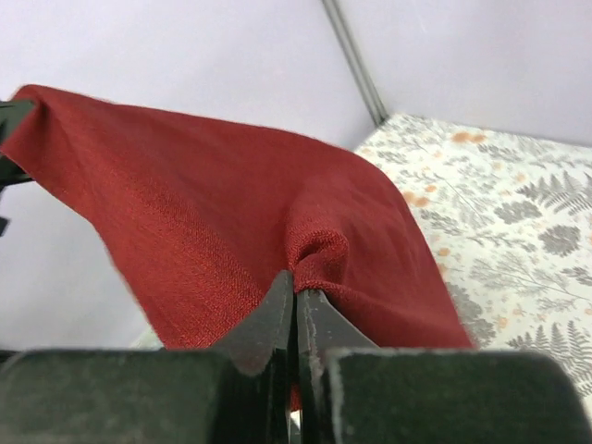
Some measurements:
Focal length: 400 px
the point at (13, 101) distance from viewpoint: 33.4 cm.
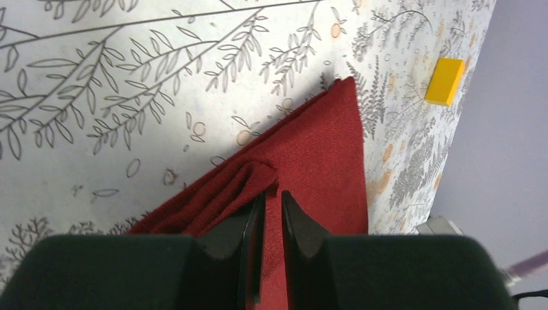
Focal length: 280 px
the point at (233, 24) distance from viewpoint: 11.4 cm.
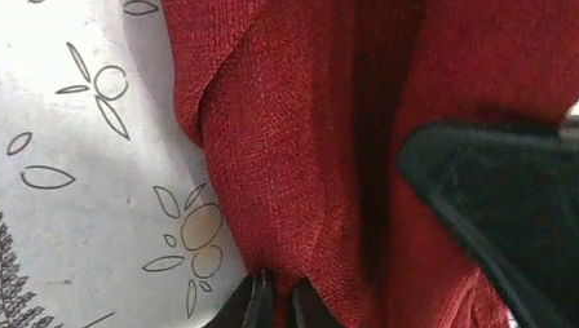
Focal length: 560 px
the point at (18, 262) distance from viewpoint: 9.7 cm.
